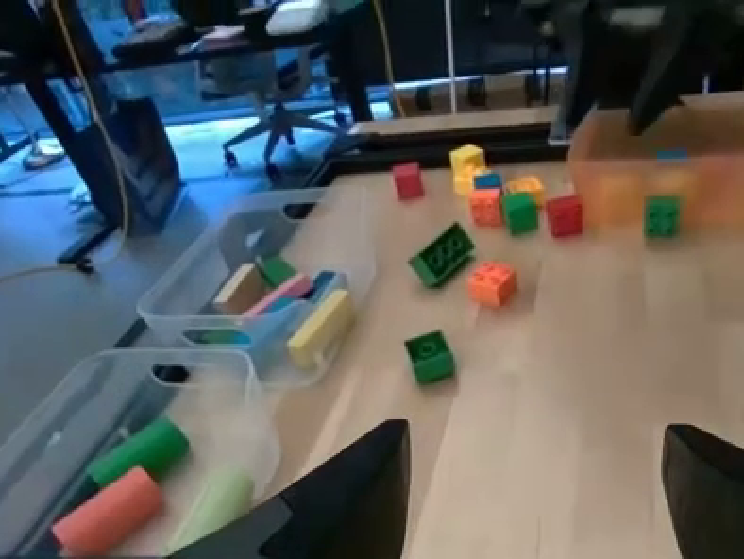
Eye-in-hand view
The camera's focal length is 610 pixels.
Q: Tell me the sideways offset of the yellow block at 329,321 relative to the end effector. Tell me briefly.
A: Estimate: 12.7cm to the left.
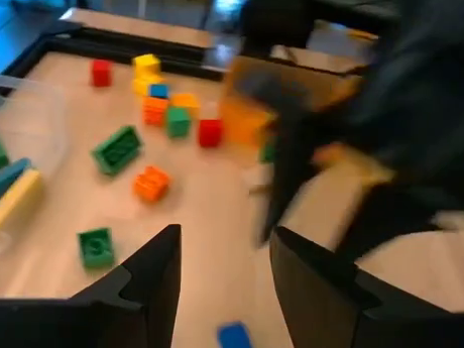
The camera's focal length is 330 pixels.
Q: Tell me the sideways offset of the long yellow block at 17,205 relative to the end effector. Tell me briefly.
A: Estimate: 18.9cm to the left.
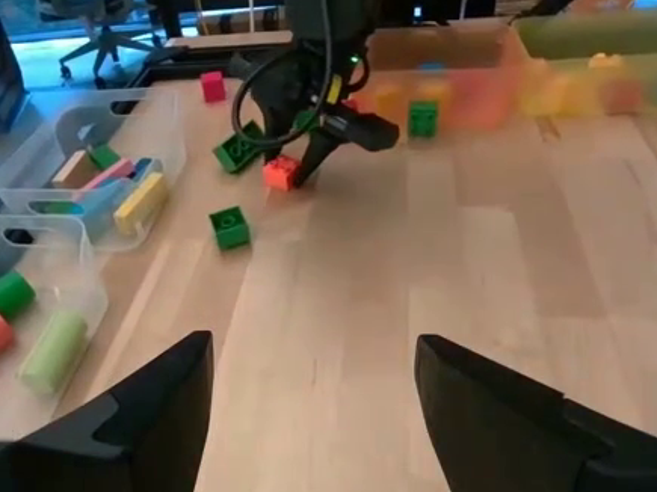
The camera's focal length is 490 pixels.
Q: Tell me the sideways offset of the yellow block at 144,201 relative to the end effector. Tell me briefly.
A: Estimate: 12.8cm to the left.
